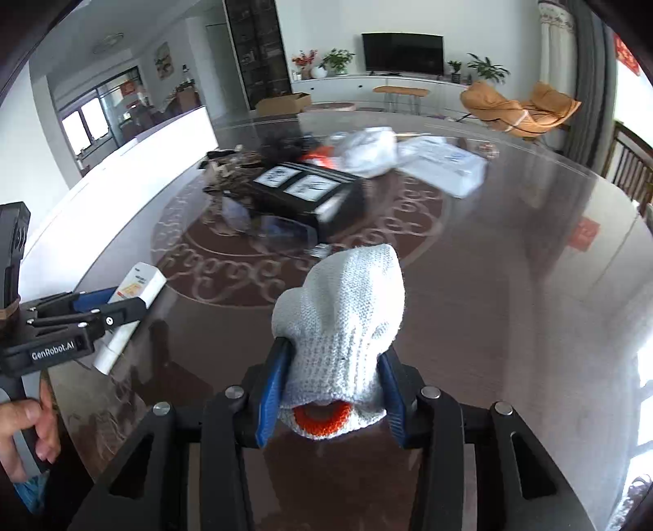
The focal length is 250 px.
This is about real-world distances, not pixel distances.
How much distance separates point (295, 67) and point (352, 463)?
340.8 cm

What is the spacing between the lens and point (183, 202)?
0.905 feet

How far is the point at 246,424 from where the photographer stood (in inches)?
2.38

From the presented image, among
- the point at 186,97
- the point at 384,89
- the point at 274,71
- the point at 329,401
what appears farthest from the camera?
the point at 186,97

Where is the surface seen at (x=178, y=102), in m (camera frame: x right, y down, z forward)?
(-2.424, -2.834, 2.704)

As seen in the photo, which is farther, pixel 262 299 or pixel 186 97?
pixel 186 97

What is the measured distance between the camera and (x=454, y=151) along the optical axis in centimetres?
20.6

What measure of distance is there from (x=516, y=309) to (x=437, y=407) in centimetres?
11.0

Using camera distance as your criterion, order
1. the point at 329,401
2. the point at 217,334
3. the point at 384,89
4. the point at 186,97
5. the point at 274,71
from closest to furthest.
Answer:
the point at 329,401
the point at 217,334
the point at 384,89
the point at 274,71
the point at 186,97

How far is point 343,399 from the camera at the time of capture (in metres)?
0.082

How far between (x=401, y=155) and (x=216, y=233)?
0.205 metres

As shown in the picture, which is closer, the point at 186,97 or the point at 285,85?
the point at 285,85

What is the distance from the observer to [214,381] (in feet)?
0.412

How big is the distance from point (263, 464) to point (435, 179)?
26.4 cm

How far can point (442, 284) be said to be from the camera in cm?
14.8

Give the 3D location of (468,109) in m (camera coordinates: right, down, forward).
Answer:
(0.943, -1.156, 1.211)

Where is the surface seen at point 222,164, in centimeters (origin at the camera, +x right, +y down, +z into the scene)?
(-12.1, -12.9, 24.3)

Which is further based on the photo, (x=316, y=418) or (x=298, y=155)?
(x=298, y=155)

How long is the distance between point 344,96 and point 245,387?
118.40 inches

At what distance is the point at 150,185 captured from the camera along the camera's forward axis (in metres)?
0.293

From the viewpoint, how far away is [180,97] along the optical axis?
2.672 meters

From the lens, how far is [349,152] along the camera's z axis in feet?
0.707

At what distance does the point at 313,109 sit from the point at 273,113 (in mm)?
544
